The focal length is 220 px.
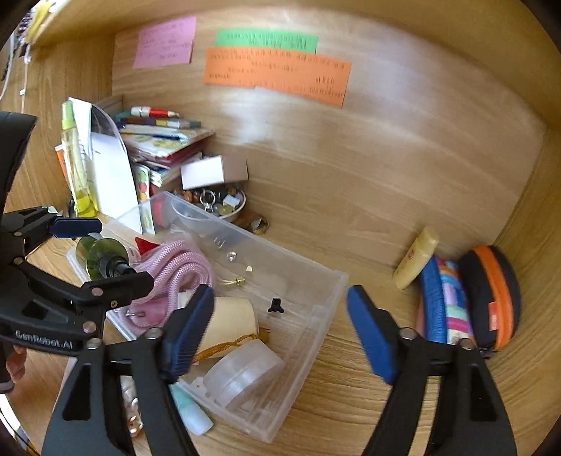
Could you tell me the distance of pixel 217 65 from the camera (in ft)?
0.832

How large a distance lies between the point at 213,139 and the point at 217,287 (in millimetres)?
226

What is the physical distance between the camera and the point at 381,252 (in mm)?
336

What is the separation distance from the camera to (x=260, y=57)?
0.765ft

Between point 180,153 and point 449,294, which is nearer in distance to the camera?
point 449,294

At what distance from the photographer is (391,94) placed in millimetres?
213

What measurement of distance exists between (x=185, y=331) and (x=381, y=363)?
2.95 inches

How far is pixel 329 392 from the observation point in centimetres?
17.7

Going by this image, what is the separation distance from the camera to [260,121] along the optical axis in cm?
28.9

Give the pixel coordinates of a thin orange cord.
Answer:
[229,345]

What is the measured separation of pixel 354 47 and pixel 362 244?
0.288 m

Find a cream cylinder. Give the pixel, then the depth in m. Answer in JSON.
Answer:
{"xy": [230, 322], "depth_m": 0.169}

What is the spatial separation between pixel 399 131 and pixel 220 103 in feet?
0.835

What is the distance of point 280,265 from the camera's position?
235 millimetres

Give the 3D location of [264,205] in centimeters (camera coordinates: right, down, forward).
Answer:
(-2.6, -3.7, 35.8)

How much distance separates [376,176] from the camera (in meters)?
0.280

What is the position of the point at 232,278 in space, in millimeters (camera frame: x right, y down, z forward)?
(-60, 64, 271)

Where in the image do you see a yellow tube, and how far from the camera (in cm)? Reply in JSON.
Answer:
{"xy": [415, 258], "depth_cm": 27.0}

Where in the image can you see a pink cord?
(182,259)

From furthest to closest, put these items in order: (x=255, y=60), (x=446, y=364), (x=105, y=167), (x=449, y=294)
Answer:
(x=105, y=167) > (x=255, y=60) > (x=449, y=294) > (x=446, y=364)

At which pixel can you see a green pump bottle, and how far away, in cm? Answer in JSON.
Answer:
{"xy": [99, 253], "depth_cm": 11.8}

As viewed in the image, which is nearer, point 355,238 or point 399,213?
point 399,213

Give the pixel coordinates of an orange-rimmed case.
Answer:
(496, 292)
